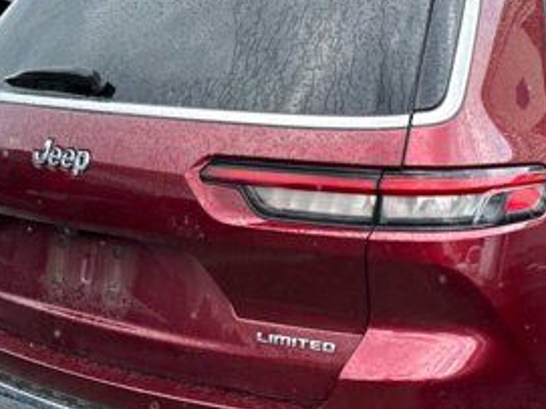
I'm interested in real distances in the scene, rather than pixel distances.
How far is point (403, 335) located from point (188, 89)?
2.40ft

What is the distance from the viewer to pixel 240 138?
6.57ft

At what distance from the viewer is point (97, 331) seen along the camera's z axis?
227cm

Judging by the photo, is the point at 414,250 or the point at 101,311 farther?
the point at 101,311

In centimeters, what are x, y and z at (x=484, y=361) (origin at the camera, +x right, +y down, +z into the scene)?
(43, 32, 191)

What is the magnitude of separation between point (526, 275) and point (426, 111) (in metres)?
0.40

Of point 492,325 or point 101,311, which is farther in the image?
point 101,311

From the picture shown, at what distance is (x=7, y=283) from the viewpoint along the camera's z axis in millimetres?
2521

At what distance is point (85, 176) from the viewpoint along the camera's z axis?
221 centimetres

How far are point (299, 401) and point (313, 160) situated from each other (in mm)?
499

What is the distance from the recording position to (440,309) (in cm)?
188

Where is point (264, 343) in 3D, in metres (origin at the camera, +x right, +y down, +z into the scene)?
(-0.01, 0.29, 2.00)

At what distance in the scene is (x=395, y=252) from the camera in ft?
6.05

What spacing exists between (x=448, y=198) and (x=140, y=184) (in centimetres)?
67

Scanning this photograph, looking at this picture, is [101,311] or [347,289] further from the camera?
[101,311]

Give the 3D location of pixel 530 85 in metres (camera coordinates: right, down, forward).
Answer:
(0.57, -0.26, 2.07)

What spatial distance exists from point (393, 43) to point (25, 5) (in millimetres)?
1246

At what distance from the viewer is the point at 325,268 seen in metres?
1.91

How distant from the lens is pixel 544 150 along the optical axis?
2.02 m

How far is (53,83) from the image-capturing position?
2.43m

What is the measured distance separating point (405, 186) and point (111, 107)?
0.76m
